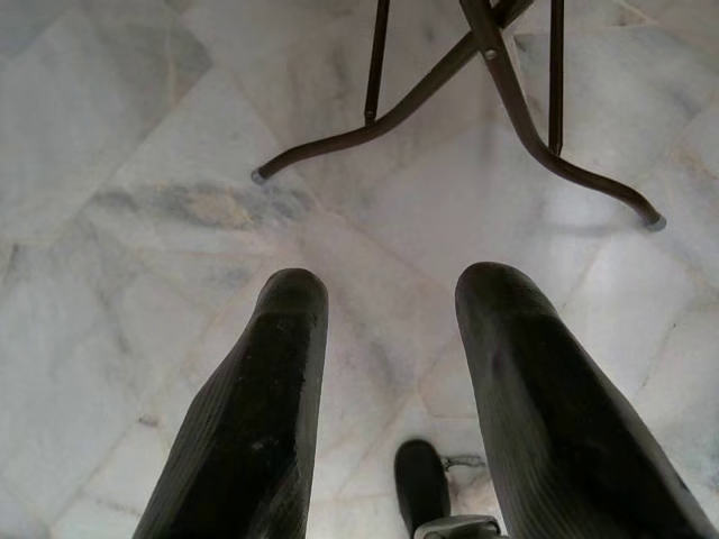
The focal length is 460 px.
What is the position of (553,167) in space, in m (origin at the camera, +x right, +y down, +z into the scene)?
(0.242, -0.131, 0.583)

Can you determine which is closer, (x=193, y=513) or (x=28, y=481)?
(x=193, y=513)

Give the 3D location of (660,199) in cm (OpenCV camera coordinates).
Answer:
(46.5, -11.1, 71.4)

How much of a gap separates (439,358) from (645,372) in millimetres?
296

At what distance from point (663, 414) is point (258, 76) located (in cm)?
85.4

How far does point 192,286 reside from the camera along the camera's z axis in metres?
0.738

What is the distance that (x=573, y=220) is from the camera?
28.11 inches

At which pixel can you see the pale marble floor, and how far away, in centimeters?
(145, 134), 82.5 centimeters

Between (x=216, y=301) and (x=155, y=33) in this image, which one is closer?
(x=216, y=301)

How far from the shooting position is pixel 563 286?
69.3cm

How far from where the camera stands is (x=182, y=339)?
720 millimetres

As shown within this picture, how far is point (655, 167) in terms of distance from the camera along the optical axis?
0.727m

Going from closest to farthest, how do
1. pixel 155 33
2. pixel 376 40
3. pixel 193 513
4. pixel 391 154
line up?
1. pixel 193 513
2. pixel 376 40
3. pixel 391 154
4. pixel 155 33

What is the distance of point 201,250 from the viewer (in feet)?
2.463

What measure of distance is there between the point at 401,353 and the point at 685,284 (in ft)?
1.440

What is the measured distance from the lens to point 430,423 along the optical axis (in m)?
0.666

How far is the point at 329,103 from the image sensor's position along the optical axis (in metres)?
0.800

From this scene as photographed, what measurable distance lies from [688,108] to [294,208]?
2.207ft
